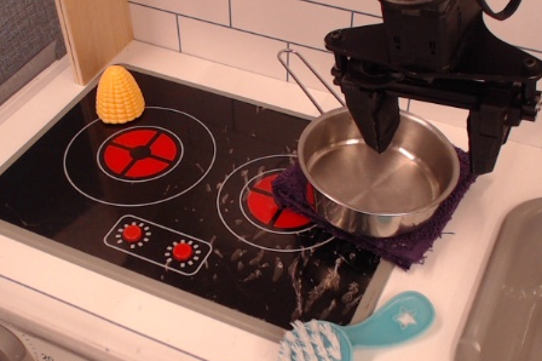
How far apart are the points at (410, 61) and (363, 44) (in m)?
0.030
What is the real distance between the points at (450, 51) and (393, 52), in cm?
2.5
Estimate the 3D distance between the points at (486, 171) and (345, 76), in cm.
8.4
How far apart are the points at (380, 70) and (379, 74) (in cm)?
0.3
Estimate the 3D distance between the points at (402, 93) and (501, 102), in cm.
5.1
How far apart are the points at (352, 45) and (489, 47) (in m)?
0.063
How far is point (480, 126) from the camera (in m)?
0.336
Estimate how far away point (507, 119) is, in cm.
33.4
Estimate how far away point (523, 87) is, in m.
0.321
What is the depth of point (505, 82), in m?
0.328
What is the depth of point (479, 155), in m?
0.354
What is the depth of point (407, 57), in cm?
32.9
